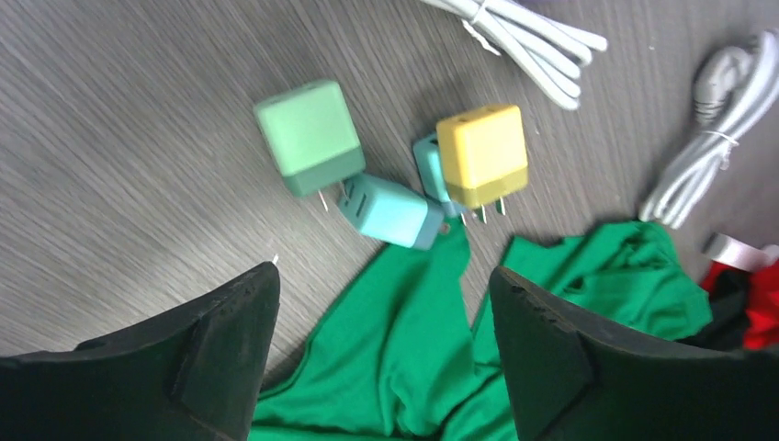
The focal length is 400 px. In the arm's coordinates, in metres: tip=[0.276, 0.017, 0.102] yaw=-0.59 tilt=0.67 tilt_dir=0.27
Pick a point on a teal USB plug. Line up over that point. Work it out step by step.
Teal USB plug: at (388, 211)
Going straight down, the gripper lands at: (313, 202)
Gap right in the picture ~ 0.026 m
Gap up in the picture ~ 0.004 m
Picture right, in the arm's axes = (cos(yaw), sin(yaw)) = (cos(-0.59), sin(-0.59)) = (0.831, -0.556)
Picture up, in the arm's axes = (-sin(yaw), cos(yaw)) = (0.556, 0.831)
Move = gap right * picture right + gap up * picture up = 0.026 * (0.831, -0.556) + 0.004 * (0.556, 0.831) = (0.024, -0.011) m
Goal = tip + move = (0.276, 0.017) + (0.024, -0.011) = (0.300, 0.006) m
Distance to move = sqrt(0.024**2 + (-0.011)**2) = 0.026 m
Lined up already (within 0.02 m)? 0.026 >= 0.02, so no
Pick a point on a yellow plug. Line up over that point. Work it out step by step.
Yellow plug: at (479, 135)
Going straight down, the gripper lands at: (313, 202)
Gap right in the picture ~ 0.069 m
Gap up in the picture ~ 0.040 m
Picture right, in the arm's axes = (cos(yaw), sin(yaw)) = (cos(-0.59), sin(-0.59)) = (0.831, -0.556)
Picture up, in the arm's axes = (-sin(yaw), cos(yaw)) = (0.556, 0.831)
Move = gap right * picture right + gap up * picture up = 0.069 * (0.831, -0.556) + 0.040 * (0.556, 0.831) = (0.080, -0.005) m
Goal = tip + move = (0.276, 0.017) + (0.080, -0.005) = (0.356, 0.012) m
Distance to move = sqrt(0.080**2 + (-0.005)**2) = 0.080 m
Lined up already (within 0.02 m)? 0.080 >= 0.02, so no
